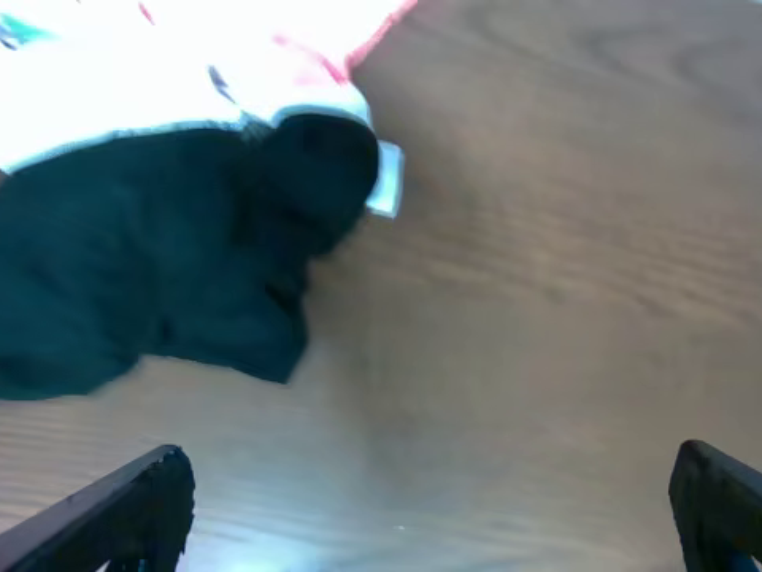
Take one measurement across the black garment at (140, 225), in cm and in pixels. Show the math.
Actual size ≈ 13.2 cm
Edge pixels: (134, 137), (149, 354)
Size in the image = √((149 − 134)² + (354 − 137)²) = 218 px
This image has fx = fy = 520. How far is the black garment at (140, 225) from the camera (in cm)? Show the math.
Distance = focal length × actual size ÷ size in the image = 520 × 13.2 ÷ 218 = 31.5 cm
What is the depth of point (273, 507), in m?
0.330
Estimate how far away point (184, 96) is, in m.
0.353
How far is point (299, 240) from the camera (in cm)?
34.2
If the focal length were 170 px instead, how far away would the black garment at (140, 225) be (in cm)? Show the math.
Distance = focal length × actual size ÷ size in the image = 170 × 13.2 ÷ 218 = 10.3 cm
